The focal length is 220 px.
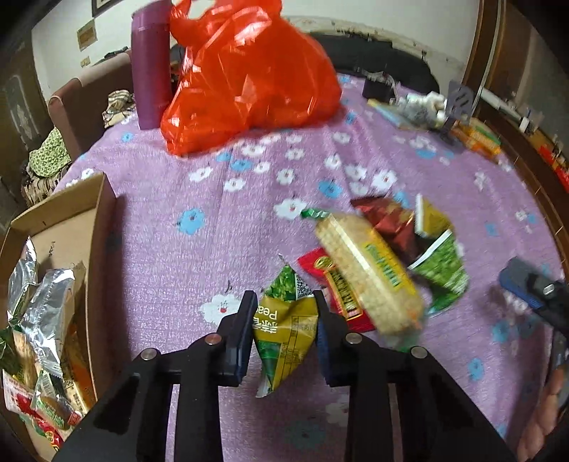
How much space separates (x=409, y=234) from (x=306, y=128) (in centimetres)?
19.1

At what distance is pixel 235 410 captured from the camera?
100mm

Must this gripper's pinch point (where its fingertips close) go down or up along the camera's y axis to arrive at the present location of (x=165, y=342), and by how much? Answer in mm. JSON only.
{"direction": "down", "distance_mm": 35}

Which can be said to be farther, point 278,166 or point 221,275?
point 278,166

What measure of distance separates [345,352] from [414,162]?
262 millimetres

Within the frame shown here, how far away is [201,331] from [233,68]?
0.25 m

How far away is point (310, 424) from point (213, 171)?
23.3 centimetres

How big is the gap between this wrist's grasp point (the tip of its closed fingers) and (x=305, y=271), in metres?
0.03

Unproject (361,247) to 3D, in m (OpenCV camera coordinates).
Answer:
(0.046, 0.005, 0.124)

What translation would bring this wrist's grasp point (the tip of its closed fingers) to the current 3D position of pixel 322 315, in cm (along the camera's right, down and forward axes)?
(1.8, 0.0, -3.5)

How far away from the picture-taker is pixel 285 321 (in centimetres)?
9.6

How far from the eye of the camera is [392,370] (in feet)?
0.21

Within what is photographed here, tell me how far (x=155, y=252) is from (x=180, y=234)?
2.6cm

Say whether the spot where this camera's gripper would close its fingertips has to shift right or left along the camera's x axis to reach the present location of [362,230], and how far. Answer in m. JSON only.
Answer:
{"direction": "right", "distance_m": 0.053}

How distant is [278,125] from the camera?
9.77 inches

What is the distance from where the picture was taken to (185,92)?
7.18 inches

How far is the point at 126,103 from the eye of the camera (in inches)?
32.61

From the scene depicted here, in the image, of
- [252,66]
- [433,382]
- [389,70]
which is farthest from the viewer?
[389,70]

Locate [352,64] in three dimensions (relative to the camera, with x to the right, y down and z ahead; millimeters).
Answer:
(416, -1059, 956)

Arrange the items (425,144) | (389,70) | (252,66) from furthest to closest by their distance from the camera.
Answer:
1. (389,70)
2. (425,144)
3. (252,66)

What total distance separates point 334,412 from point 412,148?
1.065 feet

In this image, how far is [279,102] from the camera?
0.23 metres

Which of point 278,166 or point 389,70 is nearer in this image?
point 278,166

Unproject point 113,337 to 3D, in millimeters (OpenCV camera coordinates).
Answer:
(-127, 73, 114)

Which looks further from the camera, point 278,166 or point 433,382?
point 278,166

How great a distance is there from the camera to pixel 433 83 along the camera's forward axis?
889 mm

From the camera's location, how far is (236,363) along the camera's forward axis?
0.07 metres
